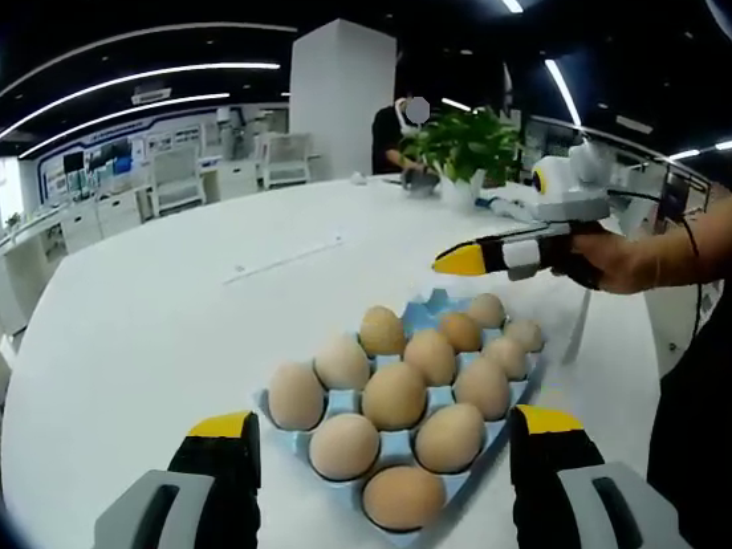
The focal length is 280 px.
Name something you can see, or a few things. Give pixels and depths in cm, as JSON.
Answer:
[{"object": "white table", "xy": [146, 330], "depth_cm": 27.9}]

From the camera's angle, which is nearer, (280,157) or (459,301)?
(459,301)

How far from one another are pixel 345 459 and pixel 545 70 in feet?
17.894

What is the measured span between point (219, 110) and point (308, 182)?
4646 millimetres

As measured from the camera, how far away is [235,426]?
0.084 metres

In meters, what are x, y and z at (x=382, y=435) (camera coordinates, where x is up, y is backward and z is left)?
(-0.099, -0.154, -0.009)

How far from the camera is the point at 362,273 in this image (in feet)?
1.391

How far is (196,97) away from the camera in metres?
4.455

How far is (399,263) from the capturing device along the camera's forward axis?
1.511ft

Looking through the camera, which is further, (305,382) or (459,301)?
(459,301)

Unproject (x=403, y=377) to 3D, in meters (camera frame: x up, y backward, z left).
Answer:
(-0.067, -0.175, -0.024)

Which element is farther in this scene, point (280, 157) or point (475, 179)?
point (280, 157)

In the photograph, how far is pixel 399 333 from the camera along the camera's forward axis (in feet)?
0.761

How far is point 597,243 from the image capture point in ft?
0.643

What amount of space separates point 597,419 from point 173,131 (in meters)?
7.637

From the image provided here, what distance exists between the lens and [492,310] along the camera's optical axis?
26.1cm

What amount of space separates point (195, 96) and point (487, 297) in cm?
690.0

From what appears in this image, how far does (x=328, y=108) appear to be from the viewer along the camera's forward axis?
2.905 metres
